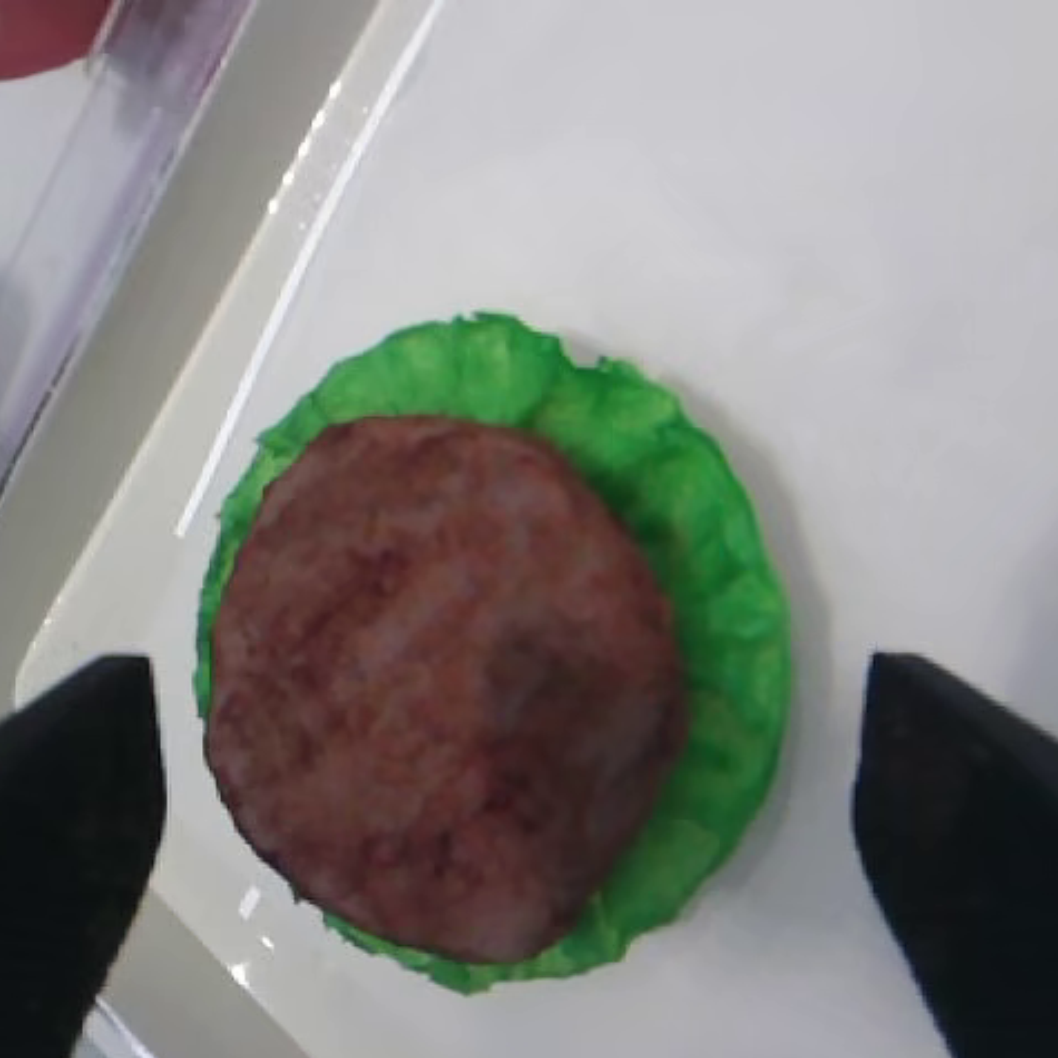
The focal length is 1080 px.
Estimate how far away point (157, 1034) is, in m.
0.246
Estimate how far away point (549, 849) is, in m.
0.169
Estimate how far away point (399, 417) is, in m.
0.194
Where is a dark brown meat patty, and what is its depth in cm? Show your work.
Position in the image: (448, 722)
Edge pixels: (341, 917), (549, 449)
Apparent size = √((549 - 341)² + (917 - 449)²) = 512 px
Real size ≈ 8.6 cm
Distance = focal length · real size / apparent size = 1080 · 8.6 / 512 = 18.1 cm
